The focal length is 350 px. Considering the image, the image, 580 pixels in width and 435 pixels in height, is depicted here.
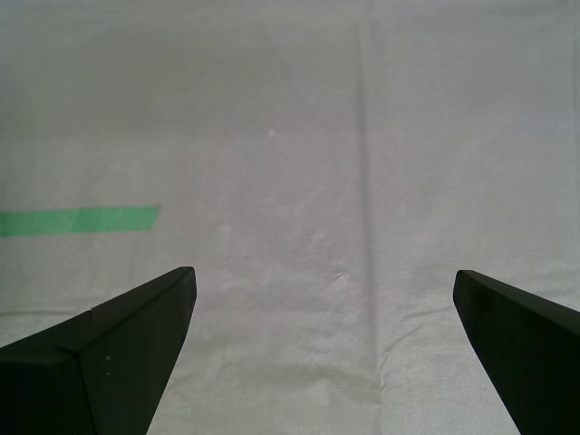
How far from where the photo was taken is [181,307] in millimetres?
94

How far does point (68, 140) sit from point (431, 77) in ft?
0.94

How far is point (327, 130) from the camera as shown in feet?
0.89

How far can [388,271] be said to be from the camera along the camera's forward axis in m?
0.27

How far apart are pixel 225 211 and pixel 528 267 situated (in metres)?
0.24

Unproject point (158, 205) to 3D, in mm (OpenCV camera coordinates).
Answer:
(-107, -10, 269)

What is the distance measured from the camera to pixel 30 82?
267 millimetres

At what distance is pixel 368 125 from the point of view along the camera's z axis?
27.2 centimetres

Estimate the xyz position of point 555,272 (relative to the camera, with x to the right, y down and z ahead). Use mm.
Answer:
(207, 43, 276)

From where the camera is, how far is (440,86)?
10.77 inches

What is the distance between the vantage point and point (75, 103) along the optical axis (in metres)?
0.27

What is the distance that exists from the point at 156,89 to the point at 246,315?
190 mm

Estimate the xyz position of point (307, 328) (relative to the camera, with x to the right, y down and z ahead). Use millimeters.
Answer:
(9, 85, 270)

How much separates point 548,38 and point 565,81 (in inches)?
1.44

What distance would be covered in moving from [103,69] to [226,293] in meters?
0.20

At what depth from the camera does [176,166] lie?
27.0cm

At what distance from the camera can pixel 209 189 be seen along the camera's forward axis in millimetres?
270

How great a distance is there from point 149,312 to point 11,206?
0.875 feet
